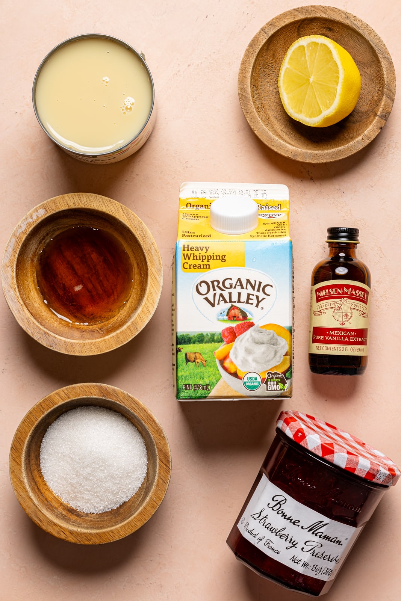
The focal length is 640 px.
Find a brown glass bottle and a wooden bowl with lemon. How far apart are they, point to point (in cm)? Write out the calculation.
Brown glass bottle: at (340, 308), depth ≈ 40.7 cm
Wooden bowl with lemon: at (316, 84), depth ≈ 41.3 cm
Offset across the image ≈ 14.5 cm
Depth offset = 41.3 − 40.7 = 0.6 cm
Total distance = √(offset across the image² + depth offset²) = √(14.5² + 0.6²) = 14.5 cm
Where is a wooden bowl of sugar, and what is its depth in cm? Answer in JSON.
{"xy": [89, 464], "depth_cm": 39.6}
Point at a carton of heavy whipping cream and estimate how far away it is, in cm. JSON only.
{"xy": [232, 292], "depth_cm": 38.9}
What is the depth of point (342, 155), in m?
0.430
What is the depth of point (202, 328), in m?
0.388
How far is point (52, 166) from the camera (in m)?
0.437
